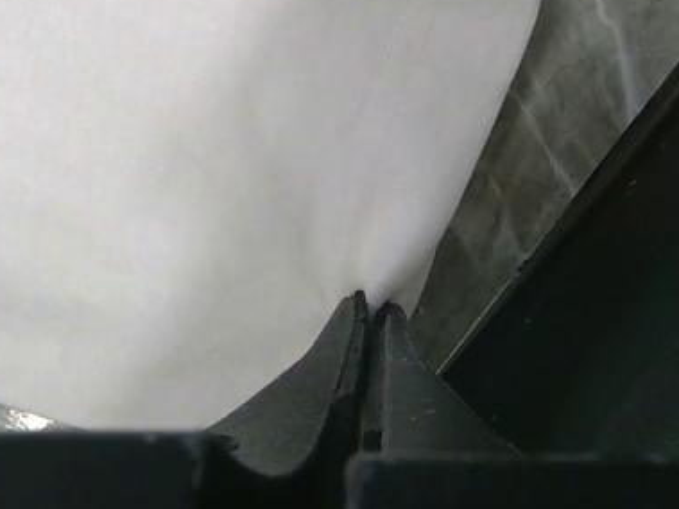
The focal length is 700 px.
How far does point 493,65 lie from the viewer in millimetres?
143

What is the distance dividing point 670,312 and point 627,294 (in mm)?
10

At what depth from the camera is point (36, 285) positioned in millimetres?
160

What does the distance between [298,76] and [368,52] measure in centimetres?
1.6

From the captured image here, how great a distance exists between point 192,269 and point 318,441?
0.08 meters

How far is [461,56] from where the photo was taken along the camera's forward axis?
0.471 feet

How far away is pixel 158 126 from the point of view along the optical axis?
0.15m

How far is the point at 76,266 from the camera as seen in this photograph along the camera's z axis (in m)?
0.16

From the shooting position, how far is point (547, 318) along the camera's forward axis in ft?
0.50

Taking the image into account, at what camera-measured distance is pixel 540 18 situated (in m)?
0.15

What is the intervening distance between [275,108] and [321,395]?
75 mm

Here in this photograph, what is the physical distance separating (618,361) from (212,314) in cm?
9.0

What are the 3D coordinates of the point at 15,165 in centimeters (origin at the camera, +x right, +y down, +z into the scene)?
(-7.0, -1.9, 15.8)

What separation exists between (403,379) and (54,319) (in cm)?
9.4

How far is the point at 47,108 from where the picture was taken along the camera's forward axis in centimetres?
15.6

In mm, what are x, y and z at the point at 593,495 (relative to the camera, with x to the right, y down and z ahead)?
(12, 11, 31)

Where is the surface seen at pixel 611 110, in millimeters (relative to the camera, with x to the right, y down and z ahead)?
(60, -32, 148)

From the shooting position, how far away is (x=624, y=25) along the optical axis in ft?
0.48
